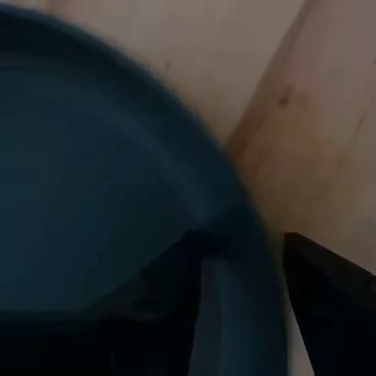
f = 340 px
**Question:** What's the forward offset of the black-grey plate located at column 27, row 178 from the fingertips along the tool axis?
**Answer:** 1.8 cm

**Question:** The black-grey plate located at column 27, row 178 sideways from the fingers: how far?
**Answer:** left by 7.8 cm

